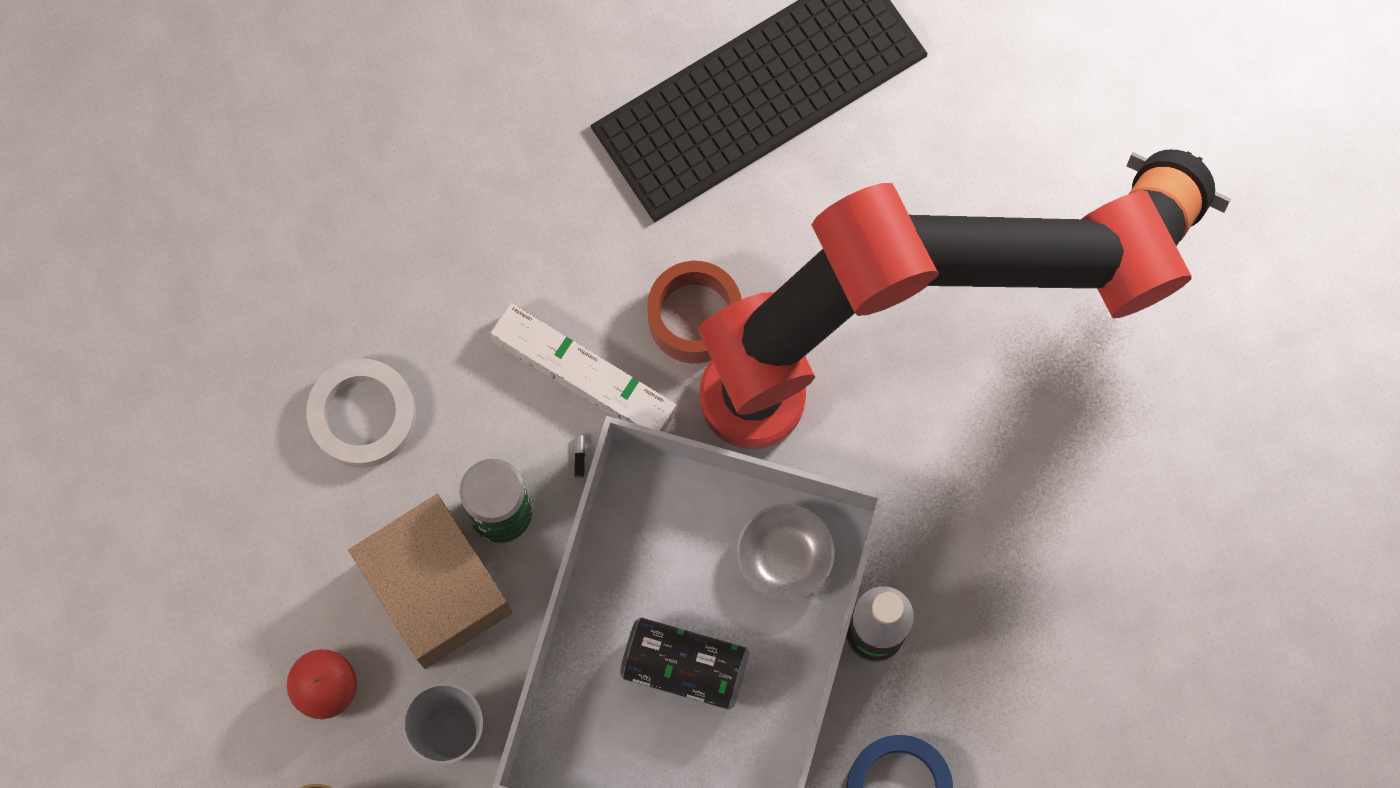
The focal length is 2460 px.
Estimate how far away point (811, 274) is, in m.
2.302
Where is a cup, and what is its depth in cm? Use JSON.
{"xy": [442, 723], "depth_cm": 254.4}
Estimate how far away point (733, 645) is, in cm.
251.7
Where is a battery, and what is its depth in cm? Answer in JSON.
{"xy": [579, 456], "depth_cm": 260.5}
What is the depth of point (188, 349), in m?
2.643
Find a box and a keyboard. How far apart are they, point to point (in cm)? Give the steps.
Box: at (430, 581), depth ~ 250.4 cm
Keyboard: at (753, 96), depth ~ 269.4 cm
Gap across the image ~ 61.6 cm
Depth gap = 269.4 - 250.4 = 19.0 cm
Total distance = sqrt(gap across the image**2 + depth gap**2) = sqrt(61.6**2 + 19.0**2) = 64.5 cm
